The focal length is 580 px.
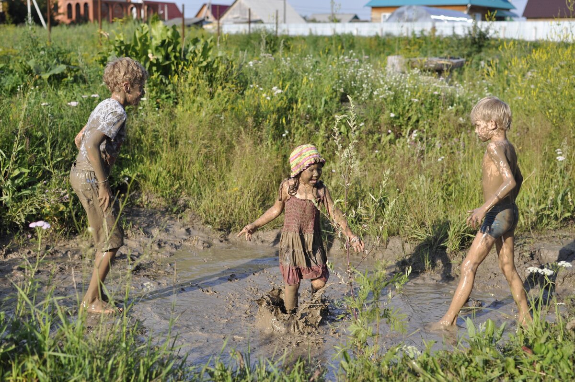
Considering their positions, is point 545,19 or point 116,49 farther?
point 545,19

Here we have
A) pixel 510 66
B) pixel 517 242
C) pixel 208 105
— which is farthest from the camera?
pixel 510 66

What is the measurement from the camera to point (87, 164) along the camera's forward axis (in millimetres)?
4125

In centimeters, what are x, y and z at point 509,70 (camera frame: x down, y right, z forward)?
(-214, 395, 1031)

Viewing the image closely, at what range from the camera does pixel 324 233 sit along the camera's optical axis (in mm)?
6121

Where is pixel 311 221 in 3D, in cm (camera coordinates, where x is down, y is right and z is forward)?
(23, 17, 428)

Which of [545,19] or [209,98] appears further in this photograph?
[545,19]

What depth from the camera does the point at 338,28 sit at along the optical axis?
33219 millimetres

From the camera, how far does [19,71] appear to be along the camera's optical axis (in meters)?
8.63

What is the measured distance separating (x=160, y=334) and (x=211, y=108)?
454 centimetres

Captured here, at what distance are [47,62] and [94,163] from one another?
581 cm

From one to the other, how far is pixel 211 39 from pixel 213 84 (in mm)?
892

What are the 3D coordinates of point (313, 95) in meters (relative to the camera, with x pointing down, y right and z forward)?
(-1.39, 0.38, 8.48)

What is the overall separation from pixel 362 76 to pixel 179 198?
4.27 meters

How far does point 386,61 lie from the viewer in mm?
11742

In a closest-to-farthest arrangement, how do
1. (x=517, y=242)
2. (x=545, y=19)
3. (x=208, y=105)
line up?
(x=517, y=242) → (x=208, y=105) → (x=545, y=19)

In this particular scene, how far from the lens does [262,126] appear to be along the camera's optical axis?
752cm

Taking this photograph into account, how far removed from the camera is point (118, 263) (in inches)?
215

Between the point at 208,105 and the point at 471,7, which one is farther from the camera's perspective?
the point at 471,7

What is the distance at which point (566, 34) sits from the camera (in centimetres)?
770

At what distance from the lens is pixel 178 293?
192 inches

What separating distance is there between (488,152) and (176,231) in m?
3.44

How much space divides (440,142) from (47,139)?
488 centimetres
